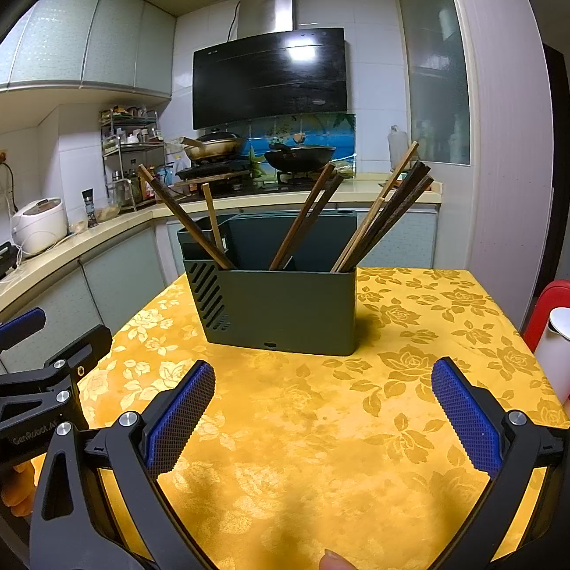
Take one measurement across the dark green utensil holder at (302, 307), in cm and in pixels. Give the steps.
True size ≈ 17.2 cm
Edges: (266, 349), (267, 213)
Size in pixels = √((267 - 266)² + (349 - 213)²) = 136 px
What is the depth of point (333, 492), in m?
0.17
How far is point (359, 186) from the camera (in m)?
1.10
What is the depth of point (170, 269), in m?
1.12
